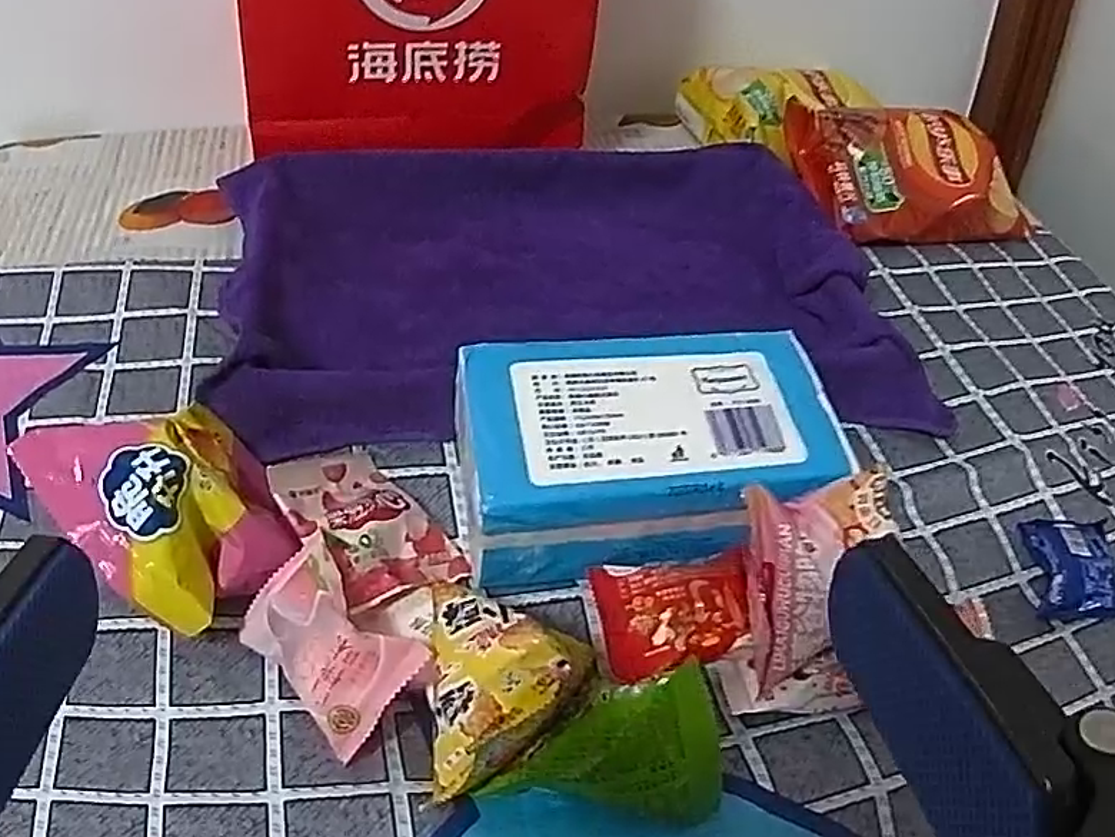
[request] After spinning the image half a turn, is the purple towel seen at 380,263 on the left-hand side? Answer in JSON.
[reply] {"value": "no"}
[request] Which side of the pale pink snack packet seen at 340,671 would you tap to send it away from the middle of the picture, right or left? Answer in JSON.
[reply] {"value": "right"}
